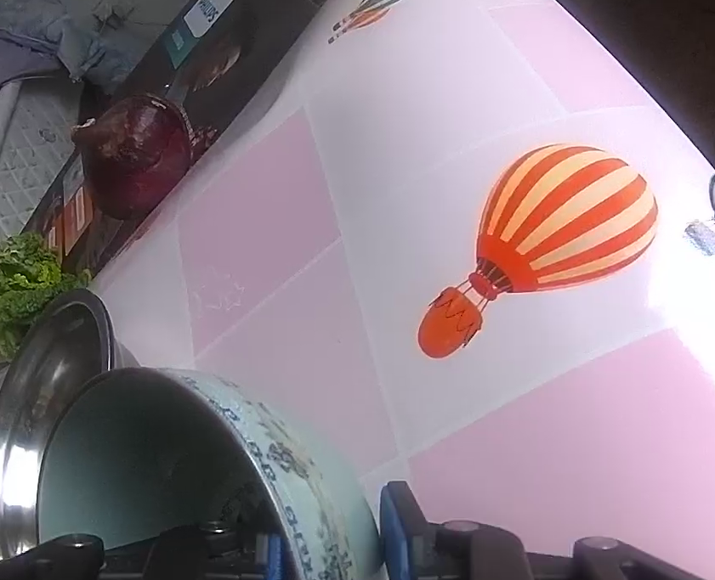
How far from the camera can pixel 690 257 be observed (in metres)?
0.18

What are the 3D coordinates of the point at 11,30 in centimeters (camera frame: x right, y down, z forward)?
(-79.2, -62.8, 124.2)

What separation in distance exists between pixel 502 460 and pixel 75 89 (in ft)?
5.30

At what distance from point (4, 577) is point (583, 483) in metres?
0.14

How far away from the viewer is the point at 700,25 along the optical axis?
73.3 cm

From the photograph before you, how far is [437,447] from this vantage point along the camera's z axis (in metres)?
0.19

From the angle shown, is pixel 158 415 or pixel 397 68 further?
pixel 397 68

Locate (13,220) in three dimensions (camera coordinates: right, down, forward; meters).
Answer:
(-0.632, -0.141, 1.053)

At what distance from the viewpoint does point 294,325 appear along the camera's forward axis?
0.26m

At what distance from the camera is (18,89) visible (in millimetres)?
1218

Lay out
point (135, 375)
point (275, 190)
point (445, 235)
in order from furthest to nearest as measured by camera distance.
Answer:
point (275, 190)
point (445, 235)
point (135, 375)

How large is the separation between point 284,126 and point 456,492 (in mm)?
217

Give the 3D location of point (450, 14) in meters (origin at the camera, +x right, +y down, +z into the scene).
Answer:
(0.047, -0.140, 0.299)

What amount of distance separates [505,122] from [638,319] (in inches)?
3.99

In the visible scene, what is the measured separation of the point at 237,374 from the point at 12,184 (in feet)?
3.48

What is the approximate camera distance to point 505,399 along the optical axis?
181mm

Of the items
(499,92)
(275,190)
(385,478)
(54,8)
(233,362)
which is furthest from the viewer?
(54,8)

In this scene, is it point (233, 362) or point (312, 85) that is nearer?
point (233, 362)

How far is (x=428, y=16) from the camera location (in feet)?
1.00

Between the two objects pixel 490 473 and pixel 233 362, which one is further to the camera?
pixel 233 362

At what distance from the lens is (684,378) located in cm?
15.5

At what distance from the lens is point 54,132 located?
131.1 centimetres

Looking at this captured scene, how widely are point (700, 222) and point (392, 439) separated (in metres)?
0.12
